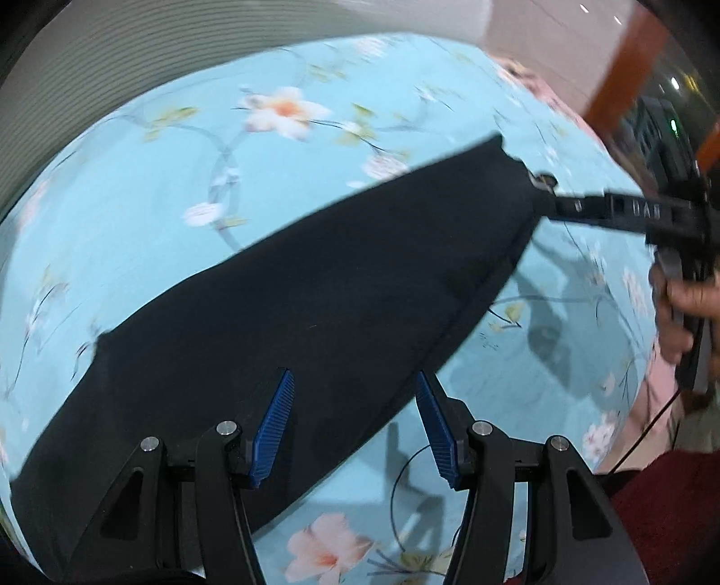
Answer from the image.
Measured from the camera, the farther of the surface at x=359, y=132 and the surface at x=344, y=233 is the surface at x=359, y=132.
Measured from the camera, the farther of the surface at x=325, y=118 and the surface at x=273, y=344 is the surface at x=325, y=118.
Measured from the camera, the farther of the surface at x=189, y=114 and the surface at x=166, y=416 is the surface at x=189, y=114.
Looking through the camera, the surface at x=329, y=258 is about 22 centimetres away.
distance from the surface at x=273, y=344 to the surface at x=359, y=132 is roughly 30 centimetres
